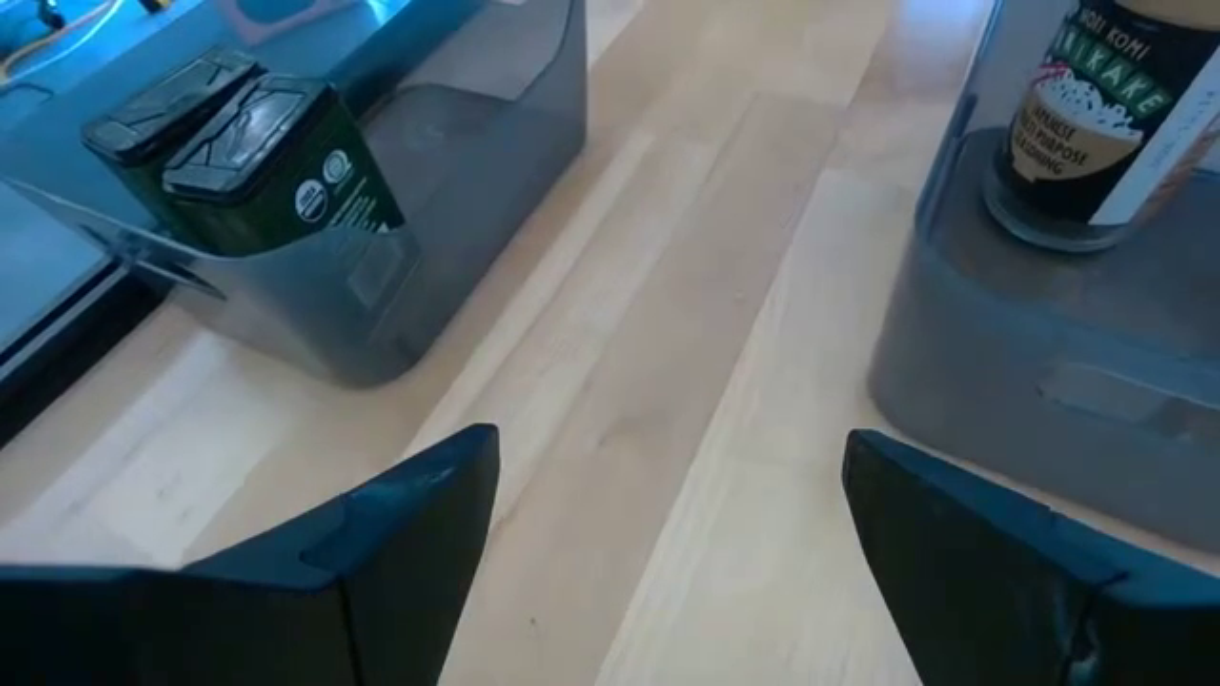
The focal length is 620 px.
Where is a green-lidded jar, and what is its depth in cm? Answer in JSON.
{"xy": [273, 178], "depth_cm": 18.5}
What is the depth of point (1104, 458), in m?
0.16
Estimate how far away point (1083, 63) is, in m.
0.19
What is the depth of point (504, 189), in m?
0.25
